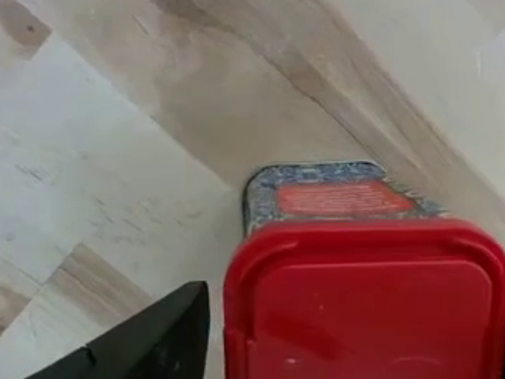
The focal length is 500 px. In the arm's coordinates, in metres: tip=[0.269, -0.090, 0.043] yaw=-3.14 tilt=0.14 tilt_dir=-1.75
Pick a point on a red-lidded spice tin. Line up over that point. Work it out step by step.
Red-lidded spice tin: at (366, 339)
Going straight down, the gripper lands at: (346, 306)
Offset right in the image ≈ -0.001 m
Offset up in the image ≈ 0.007 m, ignoring height (the point only appears below the landing spot because of the viewpoint)
Image right, in the arm's axes = (cos(yaw), sin(yaw)) = (cos(-3.14), sin(-3.14)) = (-1.000, -0.002)
Image up, in the arm's axes = (-sin(yaw), cos(yaw)) = (0.002, -1.000)
Move = offset right × image right + offset up × image up = -0.001 × (-1.000, -0.002) + 0.007 × (0.002, -1.000) = (0.001, -0.007) m
Goal = tip + move = (0.269, -0.090) + (0.001, -0.007) = (0.270, -0.097) m
Distance to move = √(0.001² + (-0.007)²) = 0.007 m
Lined up before moving (within 0.02 m)? 0.007 < 0.02, so yes
